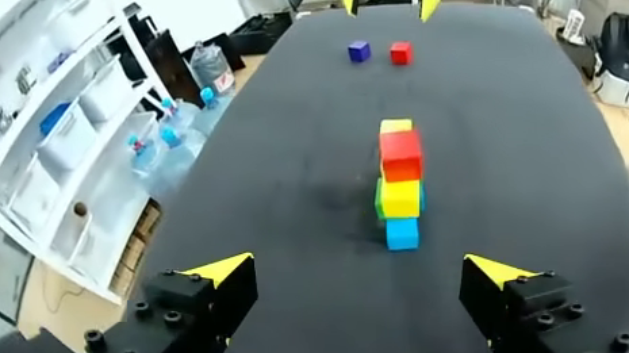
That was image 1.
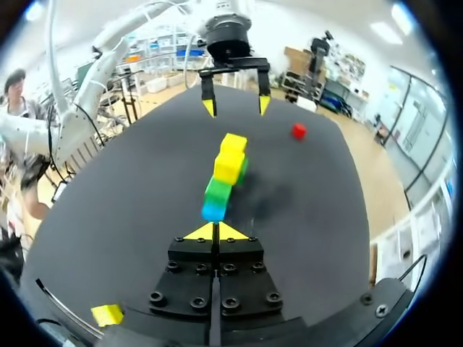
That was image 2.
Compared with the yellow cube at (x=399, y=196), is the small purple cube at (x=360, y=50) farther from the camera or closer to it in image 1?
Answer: farther
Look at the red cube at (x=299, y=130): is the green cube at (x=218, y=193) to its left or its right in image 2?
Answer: left
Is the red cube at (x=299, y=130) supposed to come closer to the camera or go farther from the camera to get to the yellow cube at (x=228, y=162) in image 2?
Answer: closer
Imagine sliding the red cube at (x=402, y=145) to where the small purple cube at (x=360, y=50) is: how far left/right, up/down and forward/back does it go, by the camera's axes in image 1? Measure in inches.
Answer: 1.1 inches left, then 7.5 inches up, then 11.7 inches forward
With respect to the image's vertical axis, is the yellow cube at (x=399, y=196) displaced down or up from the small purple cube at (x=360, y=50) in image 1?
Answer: down
